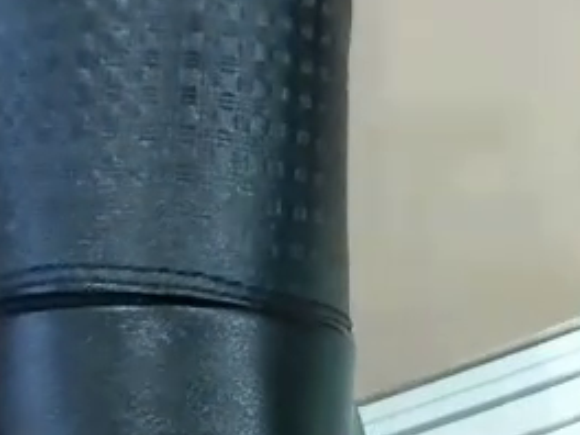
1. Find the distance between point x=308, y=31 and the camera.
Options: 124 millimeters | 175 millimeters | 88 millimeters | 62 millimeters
124 millimeters
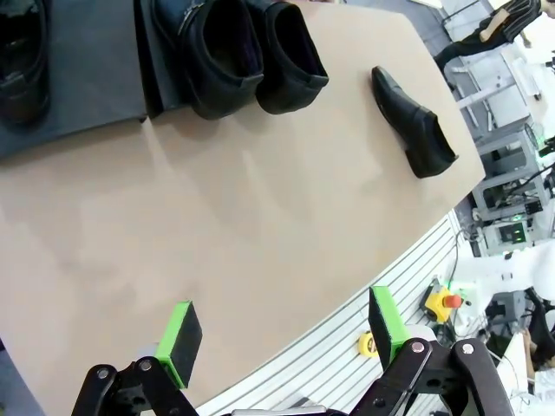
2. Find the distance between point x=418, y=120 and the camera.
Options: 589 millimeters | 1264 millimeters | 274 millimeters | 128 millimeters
589 millimeters
